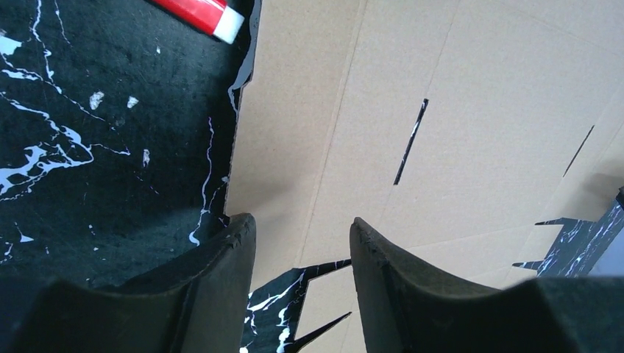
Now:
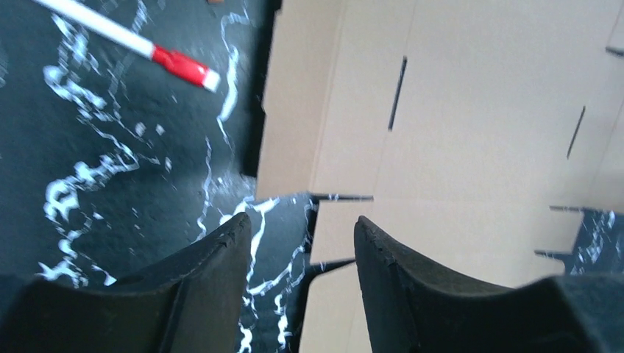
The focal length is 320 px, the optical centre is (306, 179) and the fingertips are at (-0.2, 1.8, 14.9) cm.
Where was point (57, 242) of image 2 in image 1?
out of view
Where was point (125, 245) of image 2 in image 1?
[76, 275]
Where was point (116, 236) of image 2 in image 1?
[61, 264]
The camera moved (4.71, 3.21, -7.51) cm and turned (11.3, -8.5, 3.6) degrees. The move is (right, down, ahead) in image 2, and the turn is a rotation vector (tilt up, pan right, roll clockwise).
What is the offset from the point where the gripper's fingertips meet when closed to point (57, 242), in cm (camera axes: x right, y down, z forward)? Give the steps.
Same point in image 1: out of view, so can't triangulate
Estimated depth ≈ 20.5 cm
Right of the camera ≈ -16.2 cm
Down from the camera ≈ 4.1 cm
Offset = (right, down, depth) - fingertips = (-16.2, 4.1, 20.5) - (-0.2, 1.8, 14.9) = (-16.0, 2.3, 5.6) cm
If I closed now, would that point be between the fingertips? no
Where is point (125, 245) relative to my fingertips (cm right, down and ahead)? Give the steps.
Same point in image 1: (76, 275)
Lens distortion: small
With the camera's turn undone = (76, 275) rotated by (-11.3, 8.5, -3.6) degrees = (134, 350)
Parallax in y = 350 - 245 = 105 px
Pixels from centre = 350 - 179 = 171 px
Depth = (focal length · move down - pixels from centre · move ahead) / parallax = (320 · 3.21 - 171 · (-7.51)) / 105 = (1027.2 - (-1284.21)) / 105 = 2311.41 / 105 = 22.0 cm
Right of the camera ≈ -12.6 cm
Down from the camera ≈ 4.6 cm
Offset = (right, down, depth) - fingertips = (-12.6, 4.6, 22.0) - (-0.2, 1.8, 14.9) = (-12.4, 2.8, 7.1) cm
If I closed now, would that point be between the fingertips? no
